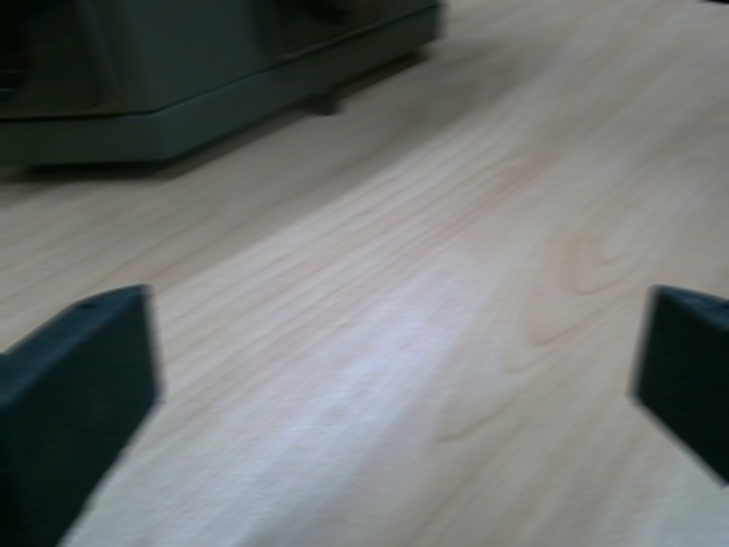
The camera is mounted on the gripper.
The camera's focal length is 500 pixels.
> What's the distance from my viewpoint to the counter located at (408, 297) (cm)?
11.5
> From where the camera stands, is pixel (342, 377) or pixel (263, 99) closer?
pixel (342, 377)
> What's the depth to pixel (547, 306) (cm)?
11.5
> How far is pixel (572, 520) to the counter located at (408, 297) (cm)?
5.4
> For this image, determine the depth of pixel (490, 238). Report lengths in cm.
13.2
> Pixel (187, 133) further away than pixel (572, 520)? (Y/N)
Y
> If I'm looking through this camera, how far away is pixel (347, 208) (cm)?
14.0
